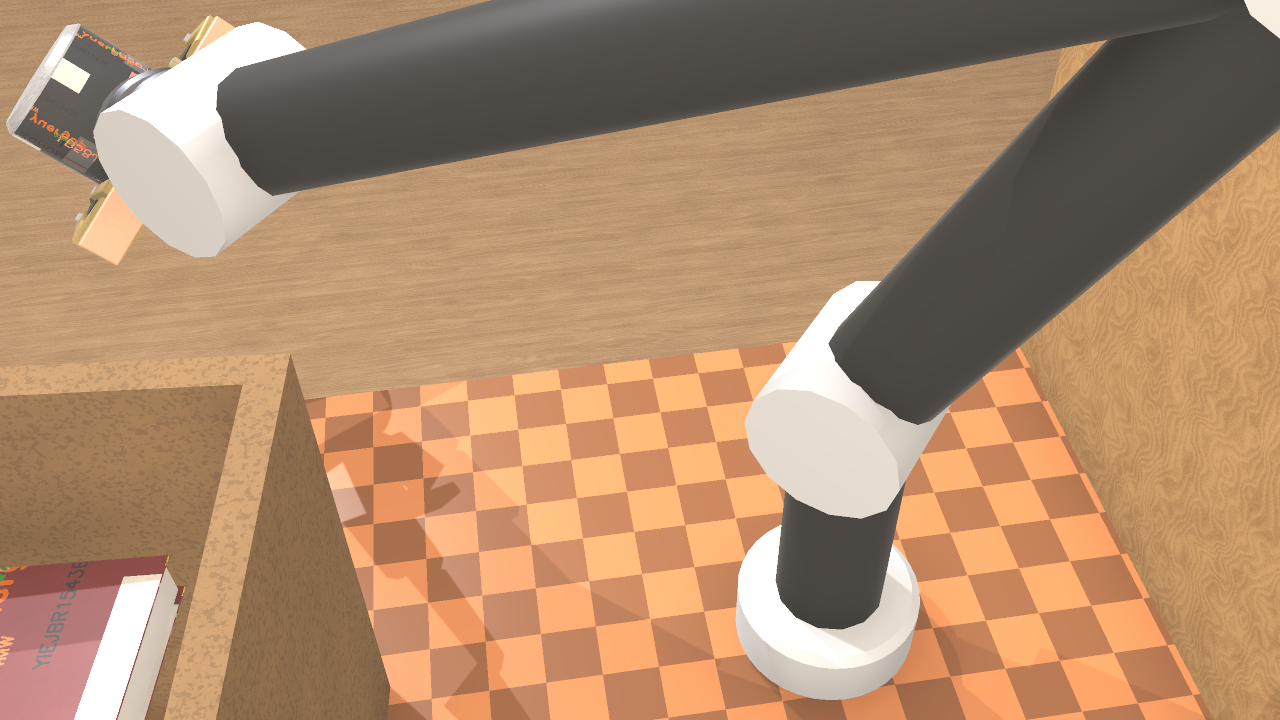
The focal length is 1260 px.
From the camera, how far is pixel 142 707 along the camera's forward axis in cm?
42.2

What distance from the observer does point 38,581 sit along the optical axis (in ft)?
1.454

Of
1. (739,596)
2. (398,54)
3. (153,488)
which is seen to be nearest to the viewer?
(398,54)

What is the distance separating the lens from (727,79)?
0.358 meters

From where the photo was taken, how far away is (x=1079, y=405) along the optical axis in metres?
0.668

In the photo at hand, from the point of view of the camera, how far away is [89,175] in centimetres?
64.5

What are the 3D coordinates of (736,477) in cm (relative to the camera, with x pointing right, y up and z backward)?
(5.2, -6.3, -67.2)

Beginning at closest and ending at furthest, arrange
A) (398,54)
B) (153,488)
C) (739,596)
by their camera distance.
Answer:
1. (398,54)
2. (153,488)
3. (739,596)

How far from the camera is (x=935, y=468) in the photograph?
675 mm

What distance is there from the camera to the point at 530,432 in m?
0.697

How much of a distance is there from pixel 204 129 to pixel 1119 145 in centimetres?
30.6

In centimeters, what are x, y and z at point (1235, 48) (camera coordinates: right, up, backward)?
(14.5, 7.6, -30.6)

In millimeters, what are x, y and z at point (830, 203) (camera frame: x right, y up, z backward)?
(304, 250, -2004)

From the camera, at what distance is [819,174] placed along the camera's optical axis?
2058mm

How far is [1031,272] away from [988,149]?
1810mm

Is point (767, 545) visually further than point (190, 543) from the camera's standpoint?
Yes

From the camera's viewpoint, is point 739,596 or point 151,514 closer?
point 151,514

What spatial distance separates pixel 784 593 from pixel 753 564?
0.086ft

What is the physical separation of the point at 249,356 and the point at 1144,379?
408mm

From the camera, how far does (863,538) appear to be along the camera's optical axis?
1.698ft

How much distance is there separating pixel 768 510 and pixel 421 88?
0.332 meters

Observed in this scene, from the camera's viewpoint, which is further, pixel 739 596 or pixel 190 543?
pixel 739 596

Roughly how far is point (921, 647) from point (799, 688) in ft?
0.221
